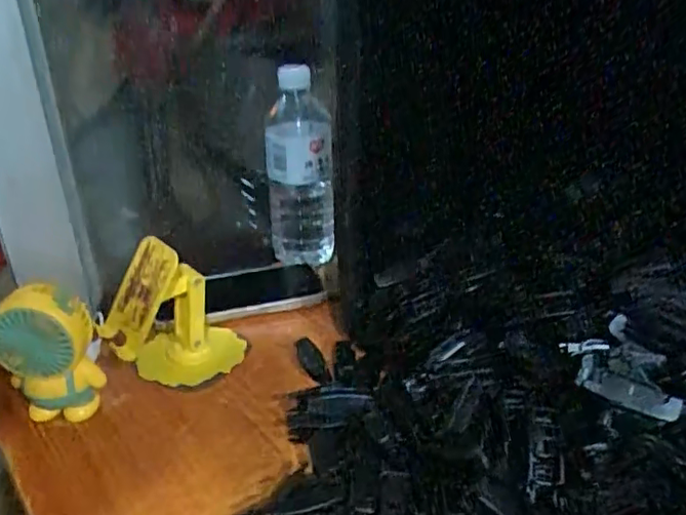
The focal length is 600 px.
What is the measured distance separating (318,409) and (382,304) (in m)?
0.12

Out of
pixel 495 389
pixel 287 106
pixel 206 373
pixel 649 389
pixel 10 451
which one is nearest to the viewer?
pixel 649 389

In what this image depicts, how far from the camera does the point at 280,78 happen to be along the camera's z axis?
0.61 meters

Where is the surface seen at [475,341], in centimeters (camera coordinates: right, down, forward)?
(9.0, 5.7, 41.6)

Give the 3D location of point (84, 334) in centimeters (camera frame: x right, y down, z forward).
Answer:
(-18.7, 5.6, 42.0)

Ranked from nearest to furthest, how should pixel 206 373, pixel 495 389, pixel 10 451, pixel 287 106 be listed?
pixel 495 389
pixel 10 451
pixel 206 373
pixel 287 106

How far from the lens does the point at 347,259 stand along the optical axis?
624mm

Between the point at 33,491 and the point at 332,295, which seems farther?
the point at 332,295

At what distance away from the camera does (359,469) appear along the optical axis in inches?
14.55

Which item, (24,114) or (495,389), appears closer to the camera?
(495,389)

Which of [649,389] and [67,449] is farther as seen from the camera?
[67,449]

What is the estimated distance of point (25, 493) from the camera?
381 mm

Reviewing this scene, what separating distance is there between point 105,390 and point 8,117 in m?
0.30

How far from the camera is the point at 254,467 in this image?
39.5 centimetres

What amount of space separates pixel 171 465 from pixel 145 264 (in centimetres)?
15.5

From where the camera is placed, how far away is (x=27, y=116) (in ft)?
1.76

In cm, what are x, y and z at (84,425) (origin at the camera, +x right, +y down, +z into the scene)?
(-19.4, 12.6, 43.7)

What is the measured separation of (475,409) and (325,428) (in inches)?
4.25

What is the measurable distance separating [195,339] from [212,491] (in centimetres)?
15.2

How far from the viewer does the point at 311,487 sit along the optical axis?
37.0 centimetres

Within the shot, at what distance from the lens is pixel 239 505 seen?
37.1cm

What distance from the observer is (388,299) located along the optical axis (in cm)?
51.7

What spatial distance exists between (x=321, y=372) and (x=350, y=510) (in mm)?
148
